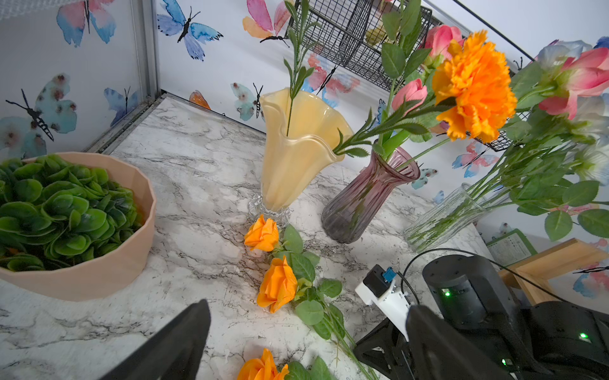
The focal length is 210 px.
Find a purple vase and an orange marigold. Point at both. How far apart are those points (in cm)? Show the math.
Purple vase: at (350, 211), depth ≈ 43.2 cm
Orange marigold: at (472, 77), depth ≈ 15.2 cm
Gap in the image plane ≈ 11.7 cm
Depth gap = 43.2 - 15.2 = 28.0 cm
Total distance = sqrt(gap in the image plane^2 + depth gap^2) = sqrt(11.7^2 + 28.0^2) = 30.3 cm
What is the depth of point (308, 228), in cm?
47.4
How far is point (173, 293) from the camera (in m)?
0.303
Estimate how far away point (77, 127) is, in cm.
38.7
